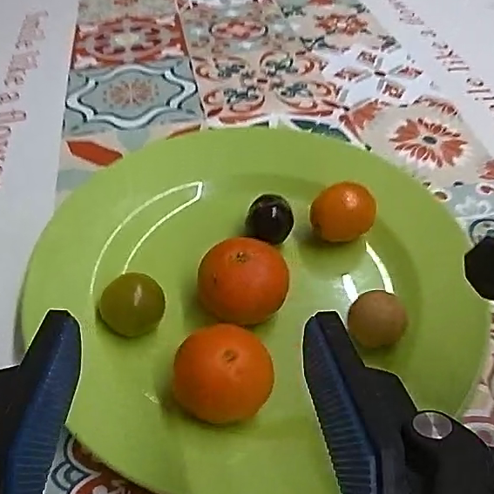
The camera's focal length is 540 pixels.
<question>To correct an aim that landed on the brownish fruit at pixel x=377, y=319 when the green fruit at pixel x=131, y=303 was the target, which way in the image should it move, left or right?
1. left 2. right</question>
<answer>1. left</answer>
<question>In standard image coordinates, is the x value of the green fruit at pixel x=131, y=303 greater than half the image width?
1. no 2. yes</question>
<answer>1. no</answer>
